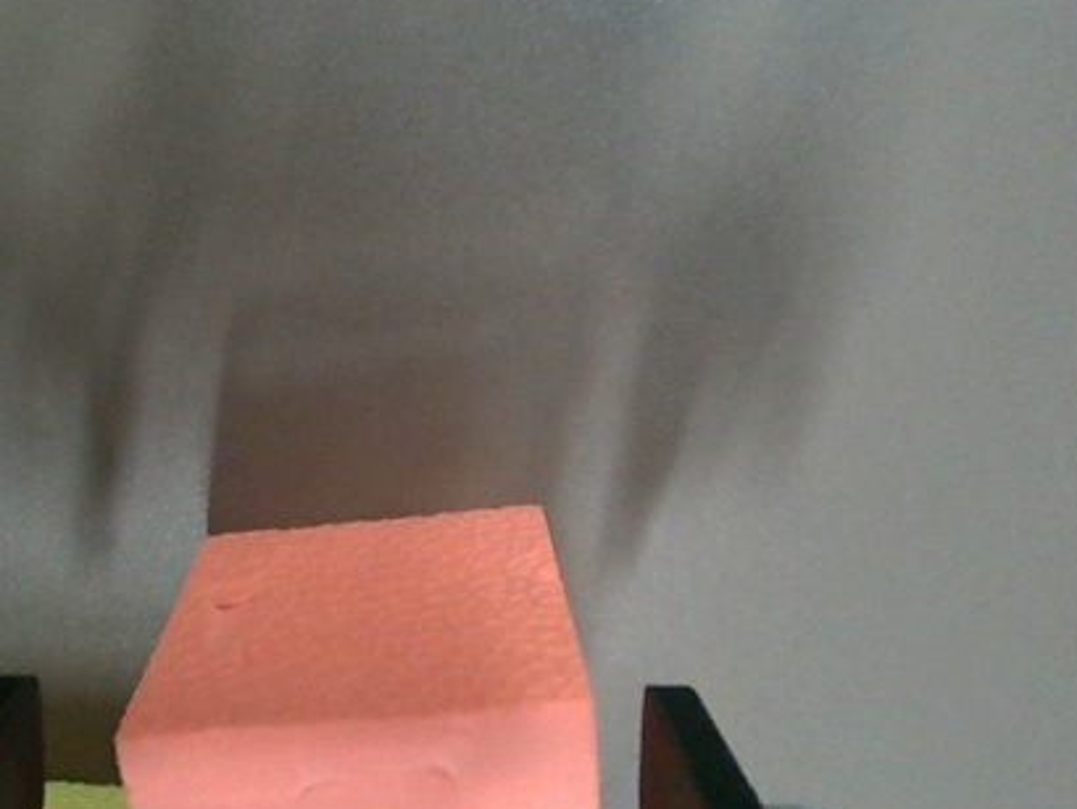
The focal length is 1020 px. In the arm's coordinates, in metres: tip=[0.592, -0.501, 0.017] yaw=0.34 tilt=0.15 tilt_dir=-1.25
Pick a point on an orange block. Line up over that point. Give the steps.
Orange block: pixel (362, 736)
Where the gripper would land: (344, 737)
Error right in the image: about 0.006 m
Error up in the image: about 0.028 m
Image right, in the arm's axes = (cos(yaw), sin(yaw)) = (cos(0.34), sin(0.34)) = (0.943, 0.333)
Image up, in the arm's axes = (-sin(yaw), cos(yaw)) = (-0.333, 0.943)
Move = error right * image right + error up * image up = 0.006 * (0.943, 0.333) + 0.028 * (-0.333, 0.943) = (-0.004, 0.028) m
Goal = tip + move = (0.592, -0.501) + (-0.004, 0.028) = (0.588, -0.473) m
Length of the move = sqrt((-0.004)^2 + 0.028^2) = 0.028 m
Lined up already (within 0.02 m)? 0.028 >= 0.02, so no
